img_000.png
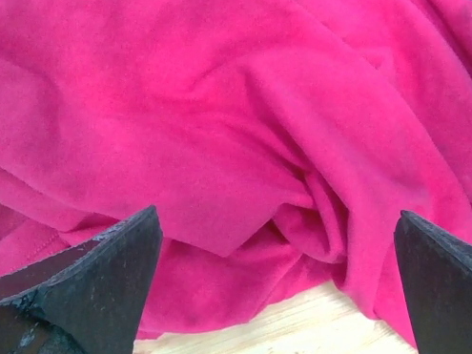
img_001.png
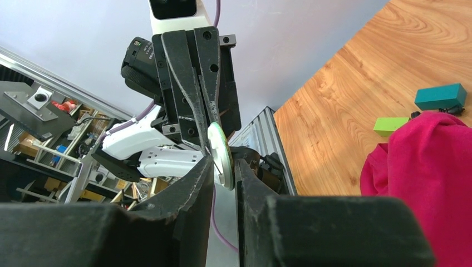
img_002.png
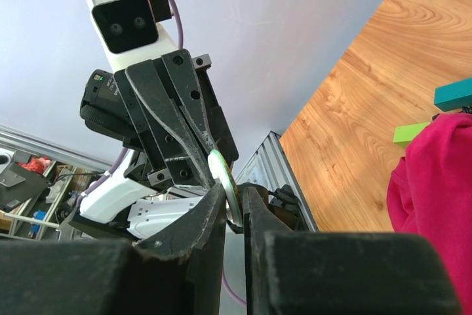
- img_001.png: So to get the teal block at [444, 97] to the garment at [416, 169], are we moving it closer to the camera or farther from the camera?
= closer
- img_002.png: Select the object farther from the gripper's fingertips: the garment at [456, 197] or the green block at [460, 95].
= green block
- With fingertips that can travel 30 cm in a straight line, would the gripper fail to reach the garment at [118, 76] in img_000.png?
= No
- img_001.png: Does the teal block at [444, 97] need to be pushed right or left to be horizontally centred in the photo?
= left
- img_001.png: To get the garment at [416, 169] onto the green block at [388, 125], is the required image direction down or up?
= up
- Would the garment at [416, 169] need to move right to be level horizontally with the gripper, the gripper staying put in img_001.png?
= No
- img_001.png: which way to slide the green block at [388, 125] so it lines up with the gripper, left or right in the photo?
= left
